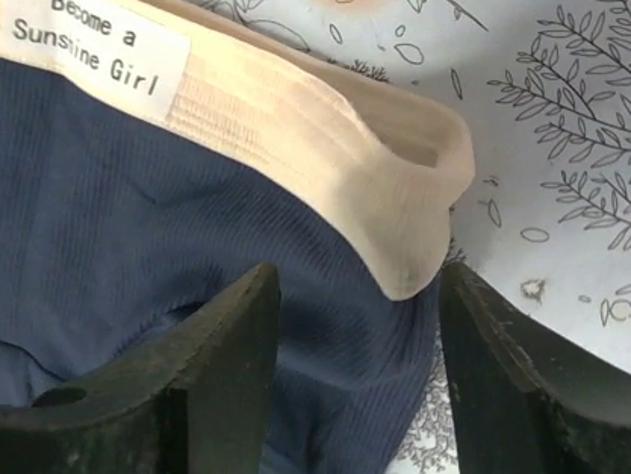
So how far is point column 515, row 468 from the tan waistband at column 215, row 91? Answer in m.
0.148 meters
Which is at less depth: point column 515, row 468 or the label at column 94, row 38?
point column 515, row 468
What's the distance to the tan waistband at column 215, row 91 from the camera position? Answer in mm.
191 millimeters
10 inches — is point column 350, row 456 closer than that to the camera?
yes
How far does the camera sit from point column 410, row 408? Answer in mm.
204 millimeters
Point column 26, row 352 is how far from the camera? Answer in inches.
10.5 inches
